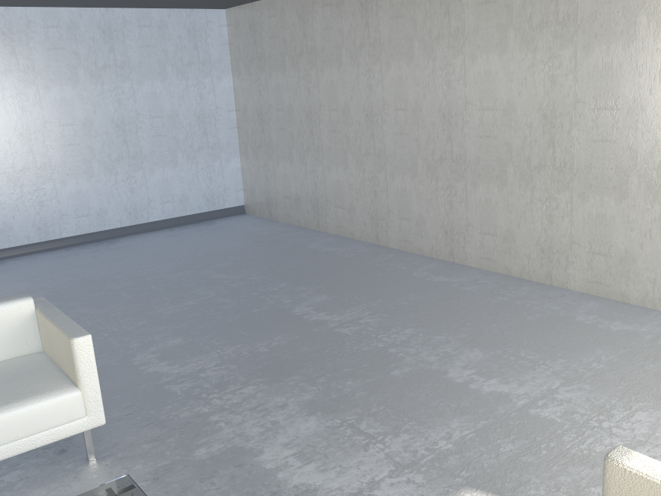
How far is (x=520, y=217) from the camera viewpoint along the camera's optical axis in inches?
204

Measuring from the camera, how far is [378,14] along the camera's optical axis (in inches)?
236

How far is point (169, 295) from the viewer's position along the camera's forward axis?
5447 mm

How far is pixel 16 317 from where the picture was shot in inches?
131

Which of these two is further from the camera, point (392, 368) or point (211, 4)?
point (211, 4)

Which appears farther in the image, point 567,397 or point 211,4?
point 211,4

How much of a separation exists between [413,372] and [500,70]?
8.44 feet

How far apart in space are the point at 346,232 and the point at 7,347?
417 cm

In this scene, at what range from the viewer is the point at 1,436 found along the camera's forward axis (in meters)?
2.77

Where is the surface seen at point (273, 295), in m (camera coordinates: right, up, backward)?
(-0.44, -0.37, -5.27)

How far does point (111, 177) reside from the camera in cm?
762

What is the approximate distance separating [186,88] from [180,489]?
6.05m

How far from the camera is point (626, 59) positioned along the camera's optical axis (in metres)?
4.27

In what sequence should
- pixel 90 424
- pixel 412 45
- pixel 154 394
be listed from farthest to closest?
pixel 412 45
pixel 154 394
pixel 90 424

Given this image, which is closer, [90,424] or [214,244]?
[90,424]

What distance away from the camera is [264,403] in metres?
3.49

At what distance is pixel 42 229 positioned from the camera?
726 cm

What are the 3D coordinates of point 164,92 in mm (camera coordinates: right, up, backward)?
(-1920, 1798, -7836)

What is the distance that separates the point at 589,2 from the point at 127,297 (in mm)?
4043

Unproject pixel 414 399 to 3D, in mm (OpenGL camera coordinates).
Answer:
(431, -777, -3426)

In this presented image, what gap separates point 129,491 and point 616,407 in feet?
7.37

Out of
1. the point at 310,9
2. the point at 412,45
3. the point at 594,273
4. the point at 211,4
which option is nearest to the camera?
the point at 594,273

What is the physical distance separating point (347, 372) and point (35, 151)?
16.1 feet
